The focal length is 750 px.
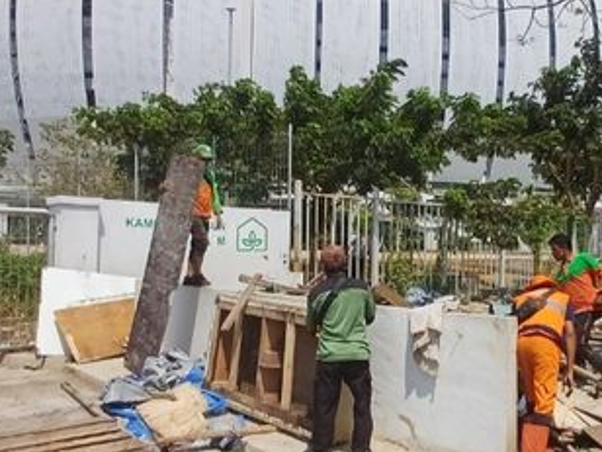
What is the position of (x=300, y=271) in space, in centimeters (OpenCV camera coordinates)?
(2, 57, 953)

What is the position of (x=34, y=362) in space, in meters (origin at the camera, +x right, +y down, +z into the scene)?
(-2.80, 1.47, 8.49)

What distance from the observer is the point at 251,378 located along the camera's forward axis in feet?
21.6

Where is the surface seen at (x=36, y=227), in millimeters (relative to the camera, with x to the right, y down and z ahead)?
(-3200, 27, 9793)

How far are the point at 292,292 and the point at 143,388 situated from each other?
152 centimetres

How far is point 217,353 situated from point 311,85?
13.5 meters

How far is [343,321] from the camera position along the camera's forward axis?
501 centimetres

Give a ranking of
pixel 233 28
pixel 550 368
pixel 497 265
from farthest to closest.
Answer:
pixel 233 28 > pixel 497 265 > pixel 550 368

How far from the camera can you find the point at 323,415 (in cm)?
502

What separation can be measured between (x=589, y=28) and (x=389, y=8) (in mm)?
12756

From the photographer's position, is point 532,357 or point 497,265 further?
point 497,265

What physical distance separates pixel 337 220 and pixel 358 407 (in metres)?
3.83

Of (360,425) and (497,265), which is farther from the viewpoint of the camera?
(497,265)

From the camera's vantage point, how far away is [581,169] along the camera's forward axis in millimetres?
14532

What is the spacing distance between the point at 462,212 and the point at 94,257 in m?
4.69

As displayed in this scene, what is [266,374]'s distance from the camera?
20.4 ft

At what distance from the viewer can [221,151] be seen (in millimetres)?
12693

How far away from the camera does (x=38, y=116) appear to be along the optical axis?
45659 mm

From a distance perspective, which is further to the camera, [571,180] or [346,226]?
[571,180]

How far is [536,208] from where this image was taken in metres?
10.5

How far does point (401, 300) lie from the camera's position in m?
6.42

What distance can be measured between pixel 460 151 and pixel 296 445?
1387cm

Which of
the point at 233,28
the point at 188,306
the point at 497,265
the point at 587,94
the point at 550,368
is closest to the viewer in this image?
the point at 550,368
